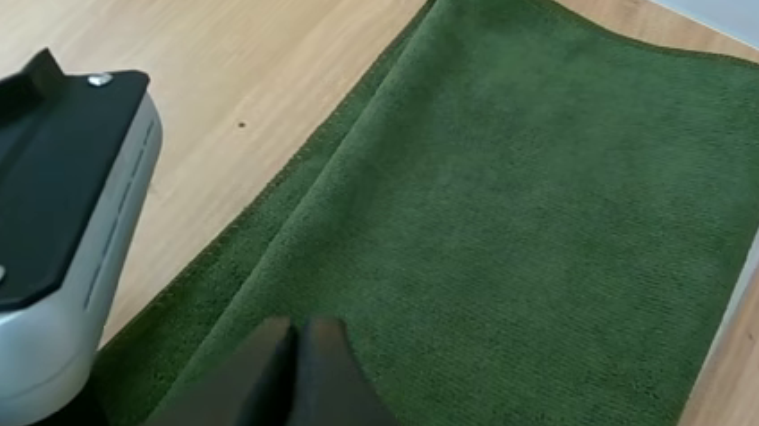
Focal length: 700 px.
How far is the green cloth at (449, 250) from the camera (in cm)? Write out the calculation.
Actual span ~ 20.2 cm
Opposite edges: (276, 179), (703, 354)
Apparent span = sqrt((703 - 276)**2 + (354 - 179)**2) = 461 px
Depth = focal length * actual span / apparent span = 700 * 20.2 / 461 = 30.7 cm
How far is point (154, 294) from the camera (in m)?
0.314
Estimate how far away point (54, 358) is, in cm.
13.8
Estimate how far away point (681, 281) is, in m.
0.295
